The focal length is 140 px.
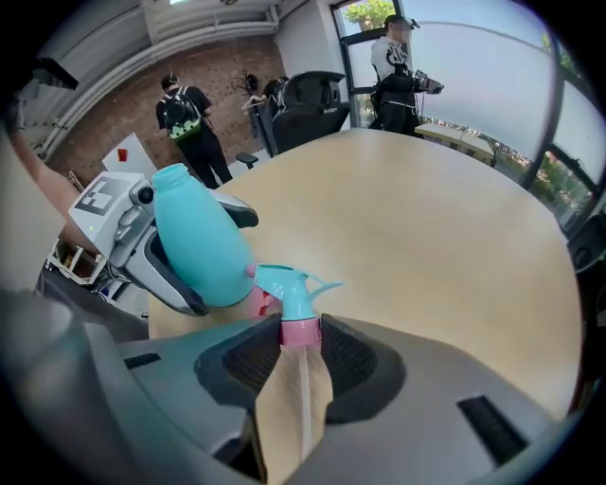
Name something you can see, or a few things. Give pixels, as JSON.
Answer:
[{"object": "brick wall", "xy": [225, 80]}, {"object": "window", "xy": [473, 80]}, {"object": "bottle", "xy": [197, 237]}]

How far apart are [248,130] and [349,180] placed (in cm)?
276.0

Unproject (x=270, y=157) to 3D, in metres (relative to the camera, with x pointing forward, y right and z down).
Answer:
(2.480, -0.623, -1.715)

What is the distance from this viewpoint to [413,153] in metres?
0.335

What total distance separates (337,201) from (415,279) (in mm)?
179

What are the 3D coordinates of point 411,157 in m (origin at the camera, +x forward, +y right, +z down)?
(0.320, 0.321, -0.260)

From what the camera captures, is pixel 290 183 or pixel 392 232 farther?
pixel 290 183

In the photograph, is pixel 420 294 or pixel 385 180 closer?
pixel 420 294

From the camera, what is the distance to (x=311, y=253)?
0.195 meters

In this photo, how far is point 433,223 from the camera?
6.97 inches

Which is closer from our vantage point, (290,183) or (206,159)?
(290,183)

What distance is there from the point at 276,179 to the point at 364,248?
0.302 meters

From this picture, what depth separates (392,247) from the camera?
0.171 m

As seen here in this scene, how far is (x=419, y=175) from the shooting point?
0.258 metres

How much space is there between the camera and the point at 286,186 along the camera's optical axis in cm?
32.7

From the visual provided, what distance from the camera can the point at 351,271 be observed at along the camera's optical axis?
16.6 centimetres

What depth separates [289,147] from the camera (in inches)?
24.82

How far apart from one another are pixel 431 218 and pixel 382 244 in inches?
4.38
